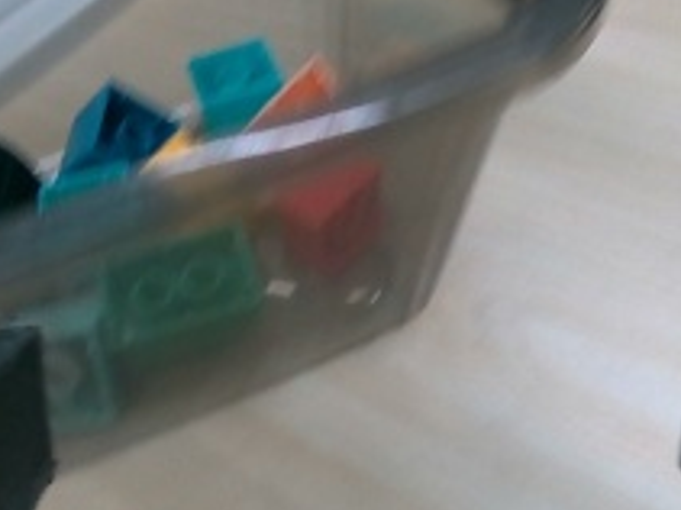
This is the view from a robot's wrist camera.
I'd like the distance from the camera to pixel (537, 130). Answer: Depth: 28.3 cm.
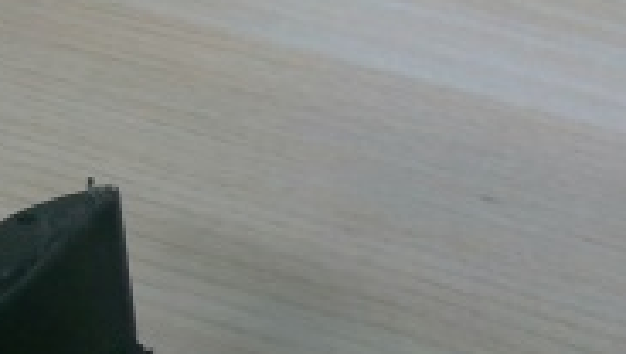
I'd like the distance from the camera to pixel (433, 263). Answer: Depth: 11.4 cm.
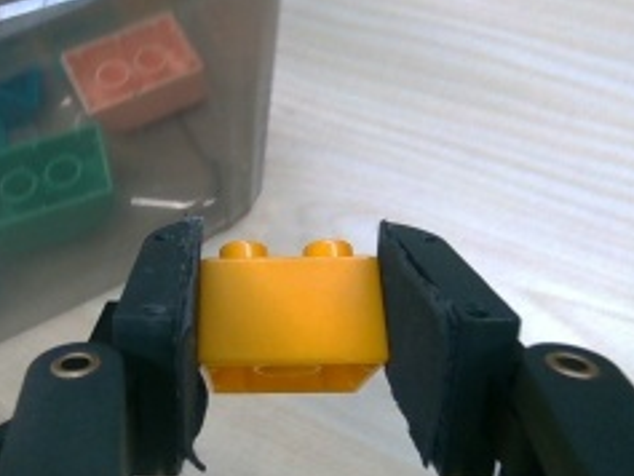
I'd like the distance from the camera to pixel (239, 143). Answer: Depth: 16.7 cm.
